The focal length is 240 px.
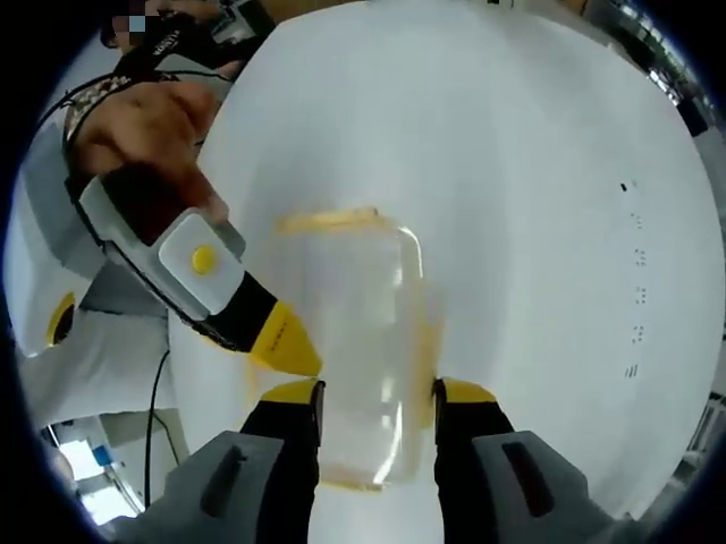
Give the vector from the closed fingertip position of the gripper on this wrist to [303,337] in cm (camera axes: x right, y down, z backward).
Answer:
(-4.2, -2.8, 2.6)

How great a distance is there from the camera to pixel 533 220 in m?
0.172

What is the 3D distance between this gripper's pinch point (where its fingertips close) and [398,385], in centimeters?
6.8

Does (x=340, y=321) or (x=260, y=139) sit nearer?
(x=340, y=321)

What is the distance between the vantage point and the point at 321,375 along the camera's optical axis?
7.83 inches

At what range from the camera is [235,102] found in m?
0.271

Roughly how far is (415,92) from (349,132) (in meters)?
0.090

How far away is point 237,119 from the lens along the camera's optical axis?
26.1 centimetres

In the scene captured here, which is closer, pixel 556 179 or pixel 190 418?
pixel 556 179

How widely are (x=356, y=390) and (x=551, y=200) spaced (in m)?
0.248

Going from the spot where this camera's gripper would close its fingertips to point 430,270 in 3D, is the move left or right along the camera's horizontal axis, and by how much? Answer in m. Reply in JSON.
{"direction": "right", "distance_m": 0.035}

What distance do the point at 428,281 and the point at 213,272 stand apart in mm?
155

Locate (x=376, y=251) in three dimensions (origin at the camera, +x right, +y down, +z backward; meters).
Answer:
(0.003, -0.021, -0.199)

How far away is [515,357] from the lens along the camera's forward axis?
0.547ft

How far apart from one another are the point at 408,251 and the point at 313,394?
137 millimetres

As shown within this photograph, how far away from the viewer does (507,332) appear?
17.0cm

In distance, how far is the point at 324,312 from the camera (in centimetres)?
20.3

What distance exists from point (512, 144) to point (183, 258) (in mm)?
262

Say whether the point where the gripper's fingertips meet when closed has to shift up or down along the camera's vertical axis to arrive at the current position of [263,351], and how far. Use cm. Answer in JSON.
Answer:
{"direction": "up", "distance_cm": 2.6}

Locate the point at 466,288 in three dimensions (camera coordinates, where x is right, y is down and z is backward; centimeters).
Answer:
(7.5, 0.9, -18.1)

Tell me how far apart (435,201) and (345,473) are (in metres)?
0.279

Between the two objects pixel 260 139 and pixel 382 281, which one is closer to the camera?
pixel 382 281

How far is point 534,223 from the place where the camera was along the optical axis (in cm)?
17.2

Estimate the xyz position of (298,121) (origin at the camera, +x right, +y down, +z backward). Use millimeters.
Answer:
(-87, -183, -232)

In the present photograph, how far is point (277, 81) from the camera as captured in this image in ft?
0.837
